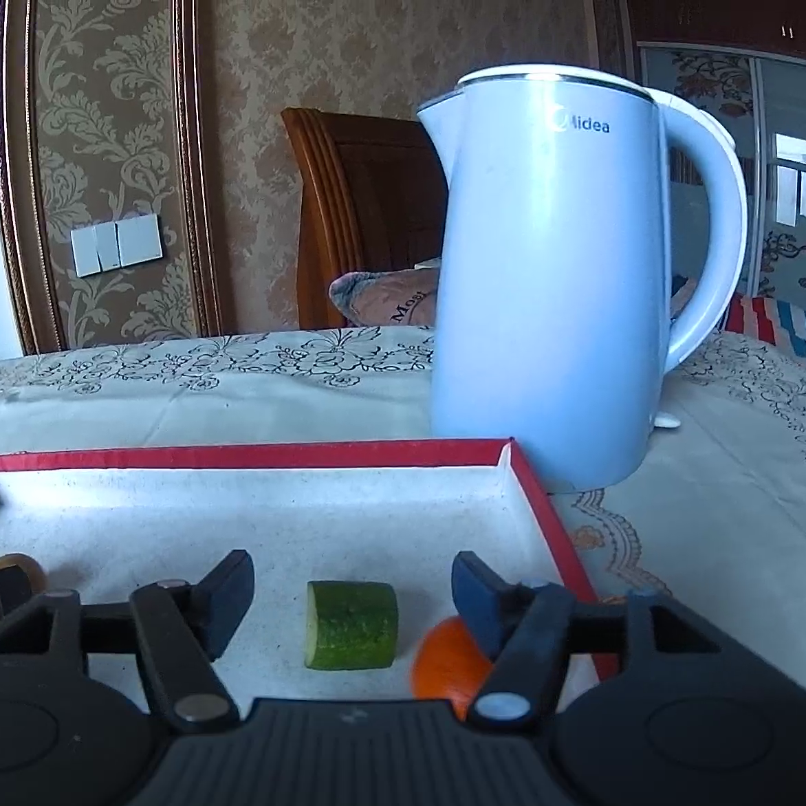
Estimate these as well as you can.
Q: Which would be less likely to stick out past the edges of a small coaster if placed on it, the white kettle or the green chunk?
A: the green chunk
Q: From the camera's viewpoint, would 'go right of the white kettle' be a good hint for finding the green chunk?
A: no
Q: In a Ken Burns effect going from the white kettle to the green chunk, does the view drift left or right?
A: left
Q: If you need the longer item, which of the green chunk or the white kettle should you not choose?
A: the green chunk
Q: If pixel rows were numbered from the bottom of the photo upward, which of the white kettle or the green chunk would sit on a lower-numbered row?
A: the green chunk
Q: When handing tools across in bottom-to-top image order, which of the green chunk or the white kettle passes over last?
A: the white kettle
